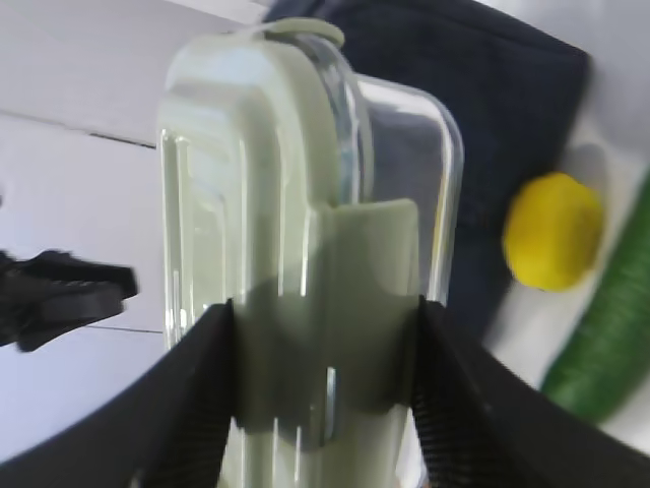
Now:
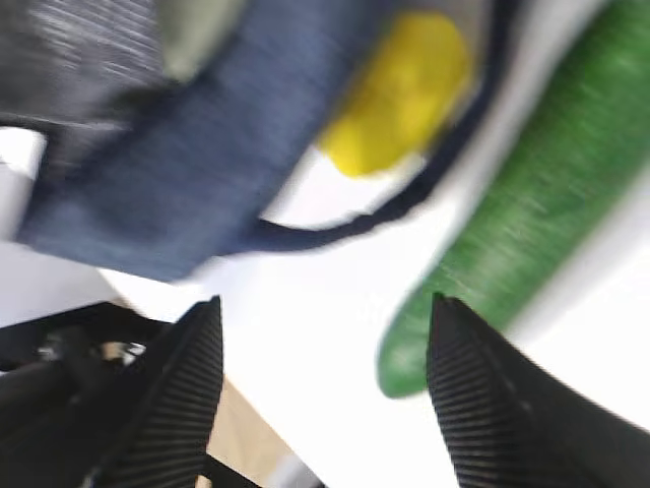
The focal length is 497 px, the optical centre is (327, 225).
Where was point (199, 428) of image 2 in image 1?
on the gripper
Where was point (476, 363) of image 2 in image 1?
on the gripper
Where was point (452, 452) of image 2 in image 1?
on the gripper
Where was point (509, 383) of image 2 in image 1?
on the gripper
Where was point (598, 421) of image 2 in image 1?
on the gripper
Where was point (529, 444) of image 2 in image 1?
on the gripper
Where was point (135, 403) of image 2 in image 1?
on the gripper
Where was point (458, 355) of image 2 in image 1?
on the gripper
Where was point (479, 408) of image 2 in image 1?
on the gripper
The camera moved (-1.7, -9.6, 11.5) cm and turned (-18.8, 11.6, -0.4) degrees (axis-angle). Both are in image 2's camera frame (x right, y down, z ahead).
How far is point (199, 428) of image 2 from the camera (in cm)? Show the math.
In image 1: it moves with the camera, so can't triangulate
Depth ≈ 10.2 cm
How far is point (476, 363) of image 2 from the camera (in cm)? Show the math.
In image 1: it moves with the camera, so can't triangulate
Depth ≈ 8.8 cm
